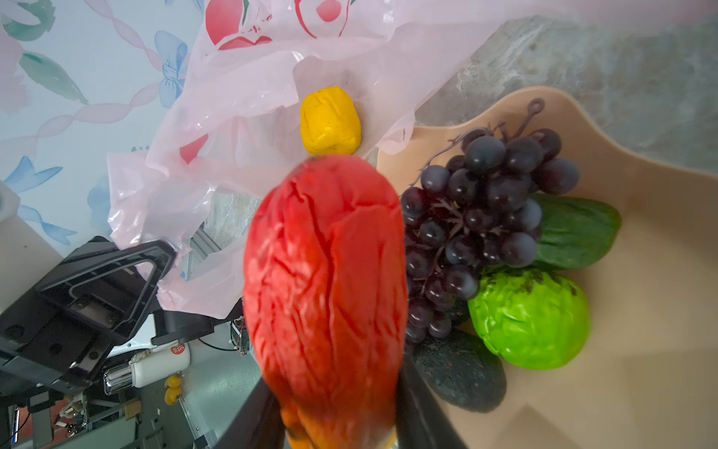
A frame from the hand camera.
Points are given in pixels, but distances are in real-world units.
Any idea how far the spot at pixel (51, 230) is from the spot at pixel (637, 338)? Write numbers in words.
Eighty-four centimetres
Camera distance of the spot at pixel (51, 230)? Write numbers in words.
Fifty-one centimetres
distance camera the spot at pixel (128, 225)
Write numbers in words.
Sixteen centimetres
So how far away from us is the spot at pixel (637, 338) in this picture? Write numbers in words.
Fifteen centimetres
